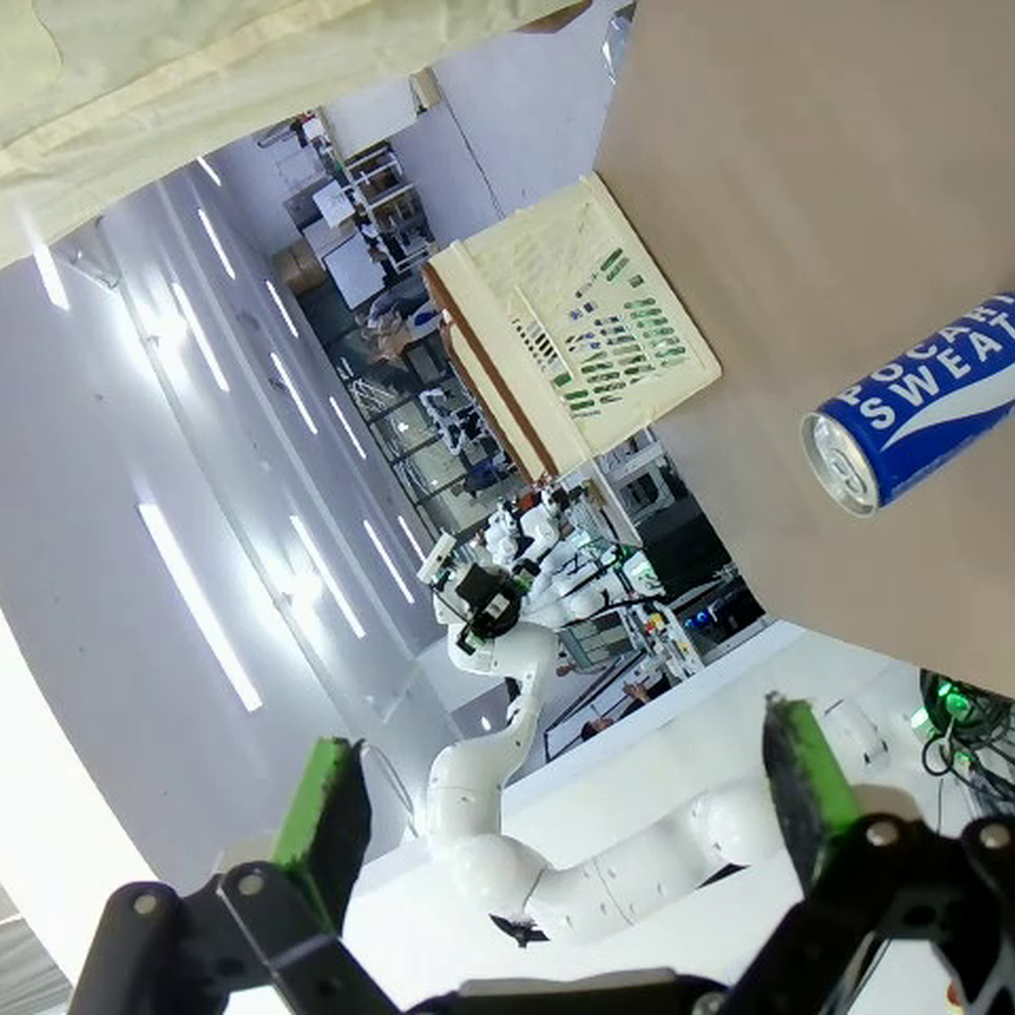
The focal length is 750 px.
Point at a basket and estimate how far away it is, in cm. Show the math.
Pixel: (576, 343)
Endpoints: (499, 223), (631, 434)
Size in pixels = sqrt((631 - 499)^2 + (434 - 223)^2) = 249 px
Physical size ≈ 25.1 cm
Distance = focal length * physical size / size in pixels = 750 * 25.1 / 249 = 75.6 cm
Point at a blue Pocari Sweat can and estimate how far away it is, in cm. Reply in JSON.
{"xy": [927, 402], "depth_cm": 29.6}
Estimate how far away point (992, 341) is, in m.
0.30
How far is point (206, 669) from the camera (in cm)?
306.0
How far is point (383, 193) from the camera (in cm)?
574.5
